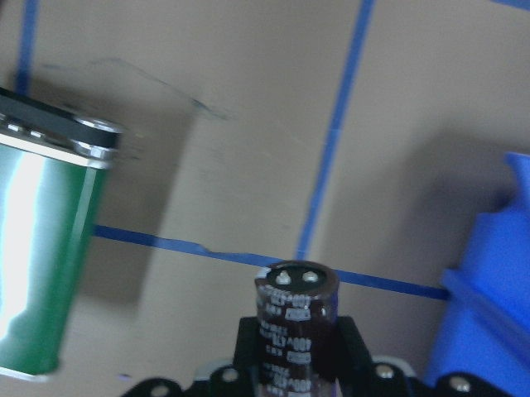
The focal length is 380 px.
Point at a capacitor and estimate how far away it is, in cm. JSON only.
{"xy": [296, 289], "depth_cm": 13.2}
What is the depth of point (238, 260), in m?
0.319
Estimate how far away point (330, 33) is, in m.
0.284
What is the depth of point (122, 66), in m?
0.284
